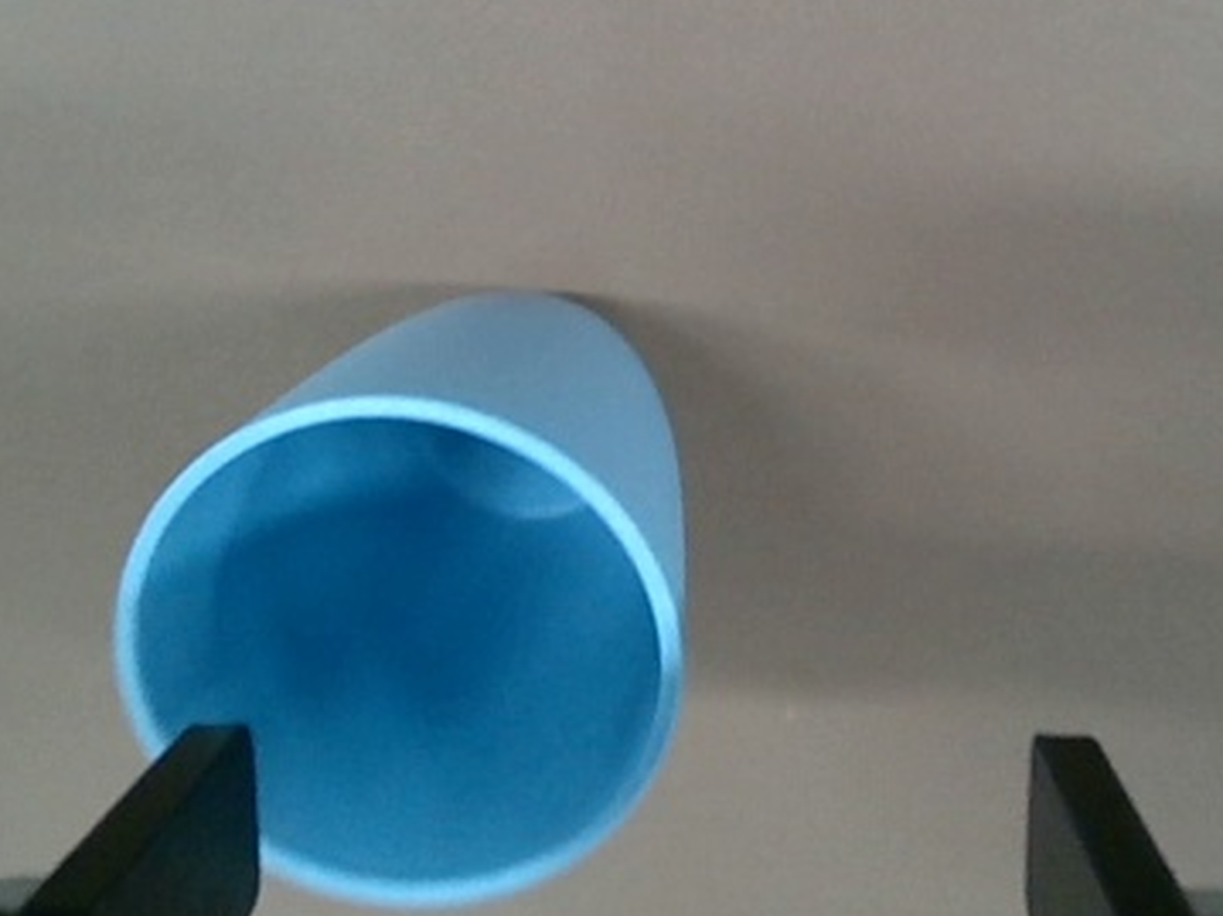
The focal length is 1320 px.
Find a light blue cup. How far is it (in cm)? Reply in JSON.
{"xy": [417, 577], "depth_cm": 25.7}
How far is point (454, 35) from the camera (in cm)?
26.1
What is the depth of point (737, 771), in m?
0.301
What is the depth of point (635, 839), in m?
0.306
